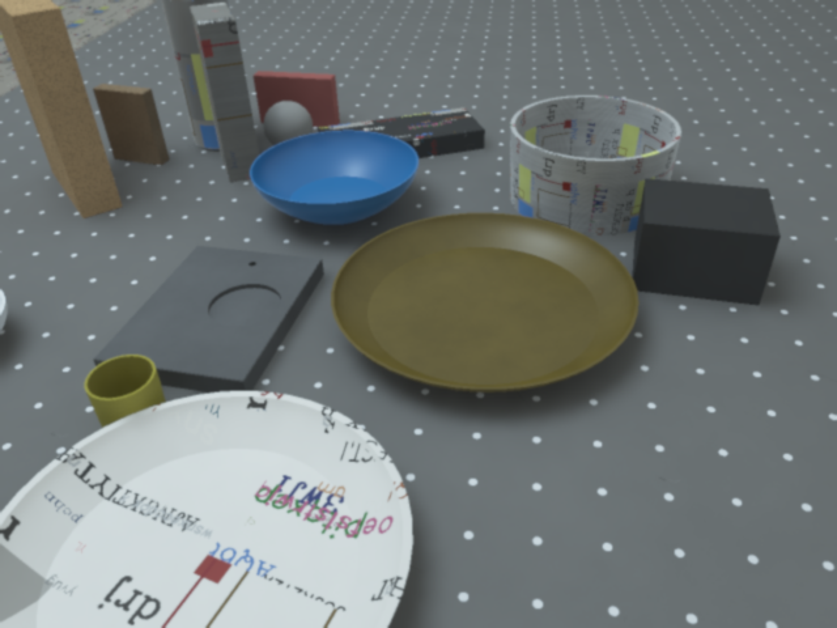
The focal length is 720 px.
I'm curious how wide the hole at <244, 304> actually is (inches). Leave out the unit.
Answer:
1.7
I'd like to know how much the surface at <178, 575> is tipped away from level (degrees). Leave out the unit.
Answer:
0
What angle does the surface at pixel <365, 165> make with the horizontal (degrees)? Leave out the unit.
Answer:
40
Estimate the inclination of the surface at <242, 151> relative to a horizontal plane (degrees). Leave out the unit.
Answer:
90
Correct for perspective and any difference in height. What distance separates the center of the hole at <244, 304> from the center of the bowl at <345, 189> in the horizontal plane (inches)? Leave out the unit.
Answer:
5.8
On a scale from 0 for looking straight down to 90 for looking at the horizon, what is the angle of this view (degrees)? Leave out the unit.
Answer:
53
